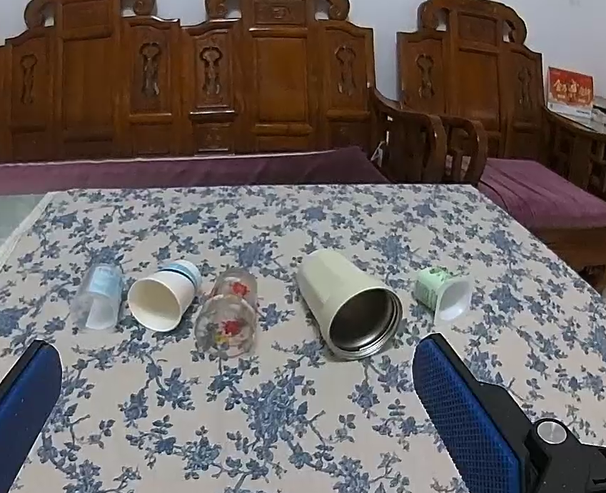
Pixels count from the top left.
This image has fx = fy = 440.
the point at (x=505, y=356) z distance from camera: 49.3 cm
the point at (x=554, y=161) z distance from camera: 160.4 cm
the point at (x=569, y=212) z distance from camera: 118.0 cm
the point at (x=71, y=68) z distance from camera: 134.9 cm
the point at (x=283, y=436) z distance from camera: 38.5 cm
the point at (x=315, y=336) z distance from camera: 51.9 cm
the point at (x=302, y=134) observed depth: 154.4 cm
